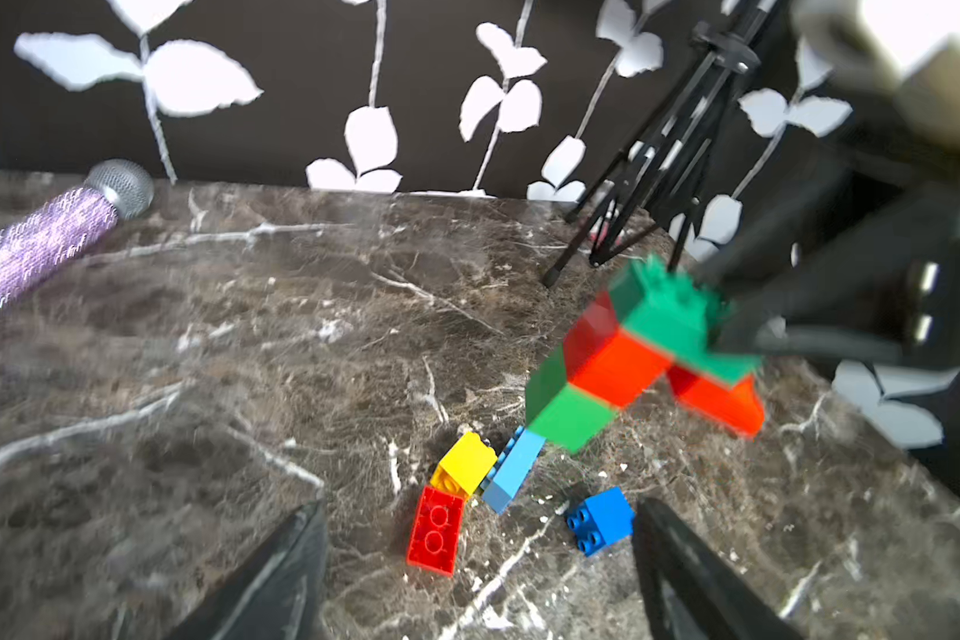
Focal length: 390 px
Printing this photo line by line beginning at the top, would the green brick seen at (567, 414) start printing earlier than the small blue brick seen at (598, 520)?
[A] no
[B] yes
[B] yes
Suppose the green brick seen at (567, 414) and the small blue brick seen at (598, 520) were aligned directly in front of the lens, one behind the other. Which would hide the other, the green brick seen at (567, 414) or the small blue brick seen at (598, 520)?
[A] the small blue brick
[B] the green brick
[B] the green brick
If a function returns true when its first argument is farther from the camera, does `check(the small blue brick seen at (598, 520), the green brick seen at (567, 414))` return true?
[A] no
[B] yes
[B] yes
